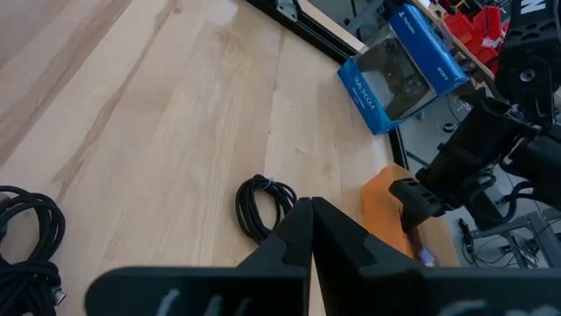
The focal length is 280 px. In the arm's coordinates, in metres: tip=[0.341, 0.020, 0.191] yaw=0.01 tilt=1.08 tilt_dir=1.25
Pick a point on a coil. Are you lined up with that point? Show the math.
Coil: pixel (263, 208)
Spot straight below the gripper: (175, 295)
Offset right in the picture ≈ 0.082 m
Offset up in the picture ≈ 0.106 m
Picture right, in the arm's axes = (cos(yaw), sin(yaw)) = (cos(0.01), sin(0.01)) = (1.000, 0.010)
Picture up, in the arm's axes = (-sin(yaw), cos(yaw)) = (-0.010, 1.000)
Move = offset right × picture right + offset up × picture up = 0.082 × (1.000, 0.010) + 0.106 × (-0.010, 1.000) = (0.081, 0.107) m
Goal = tip + move = (0.341, 0.020) + (0.081, 0.107) = (0.422, 0.127) m
Distance to move = √(0.081² + 0.107²) = 0.134 m
Lined up (within 0.02 m)? 0.134 ≥ 0.02, so no
